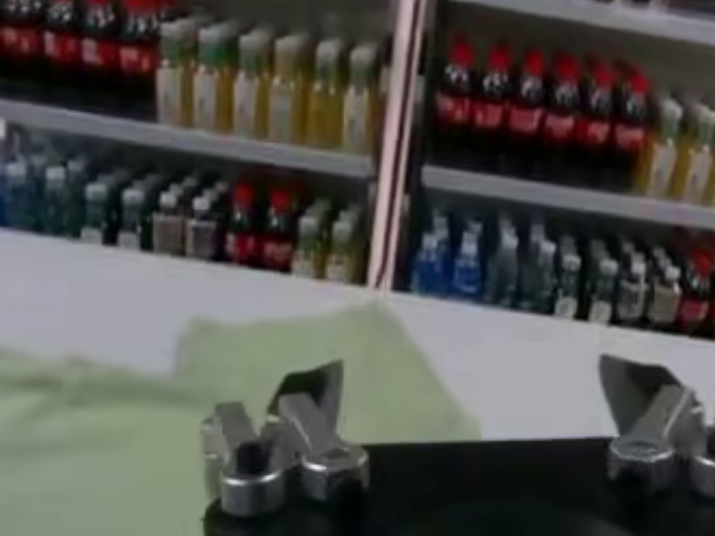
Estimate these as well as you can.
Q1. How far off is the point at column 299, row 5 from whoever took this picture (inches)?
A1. 66.3 in.

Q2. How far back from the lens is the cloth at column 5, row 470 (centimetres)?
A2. 40.4 cm.

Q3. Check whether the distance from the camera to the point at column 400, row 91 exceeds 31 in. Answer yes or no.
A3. Yes.

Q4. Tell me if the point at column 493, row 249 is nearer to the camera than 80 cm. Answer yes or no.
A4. No.

